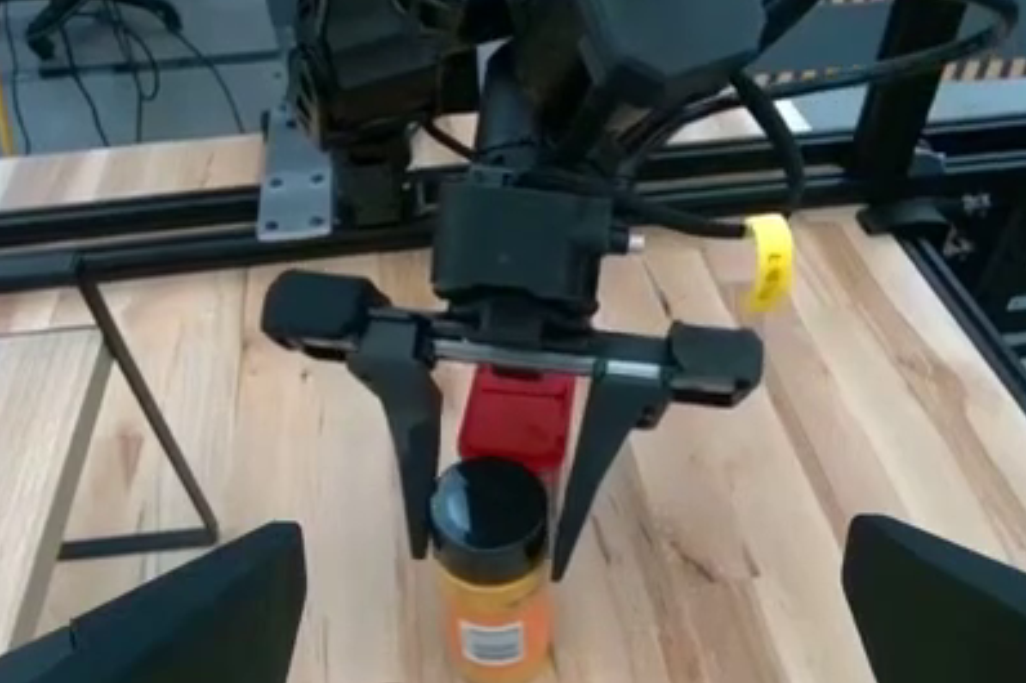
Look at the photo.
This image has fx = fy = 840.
From where the picture was taken, the dark lid is about 12 inches away.
